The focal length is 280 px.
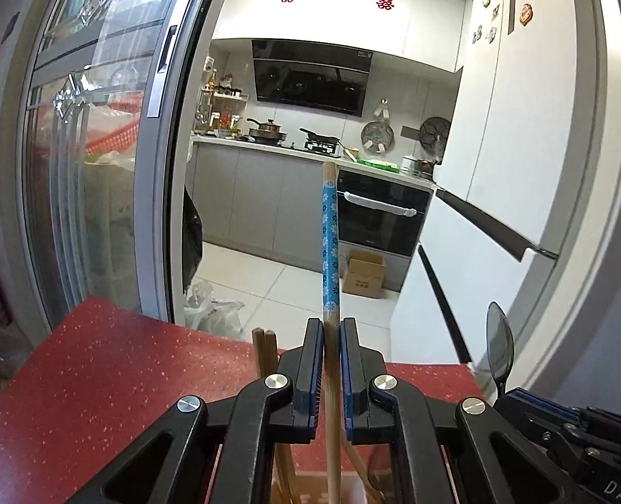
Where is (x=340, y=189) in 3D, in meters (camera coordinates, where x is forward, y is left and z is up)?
(1.747, -0.183, 0.394)

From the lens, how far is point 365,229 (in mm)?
1804

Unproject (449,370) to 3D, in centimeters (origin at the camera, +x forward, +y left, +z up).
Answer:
(44.4, -25.3, -22.1)

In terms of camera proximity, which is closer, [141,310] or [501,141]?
[141,310]

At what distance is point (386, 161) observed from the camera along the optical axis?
2.09m

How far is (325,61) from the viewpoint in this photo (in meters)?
1.69

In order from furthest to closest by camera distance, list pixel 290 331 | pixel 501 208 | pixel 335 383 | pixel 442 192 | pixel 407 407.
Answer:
1. pixel 290 331
2. pixel 442 192
3. pixel 501 208
4. pixel 335 383
5. pixel 407 407

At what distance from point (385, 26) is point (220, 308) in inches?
76.05

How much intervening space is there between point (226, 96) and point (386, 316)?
2045 mm

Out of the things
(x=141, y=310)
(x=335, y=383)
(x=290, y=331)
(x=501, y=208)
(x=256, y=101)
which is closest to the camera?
(x=335, y=383)

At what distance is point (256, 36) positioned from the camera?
5.120 feet

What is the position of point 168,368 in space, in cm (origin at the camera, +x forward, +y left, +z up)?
(35.3, 21.2, -16.8)

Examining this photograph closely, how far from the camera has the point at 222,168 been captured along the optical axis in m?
1.86

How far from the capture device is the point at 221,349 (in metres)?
0.42

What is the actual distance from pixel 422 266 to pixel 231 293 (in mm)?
1030

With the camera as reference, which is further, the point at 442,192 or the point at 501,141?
the point at 442,192

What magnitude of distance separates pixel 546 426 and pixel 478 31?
1.33 meters

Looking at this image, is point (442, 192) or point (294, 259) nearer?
point (442, 192)

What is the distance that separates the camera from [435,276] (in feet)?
3.04

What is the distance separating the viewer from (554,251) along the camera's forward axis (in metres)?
0.36

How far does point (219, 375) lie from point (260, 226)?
164.1 cm

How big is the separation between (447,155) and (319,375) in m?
1.24

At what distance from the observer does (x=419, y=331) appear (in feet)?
3.10
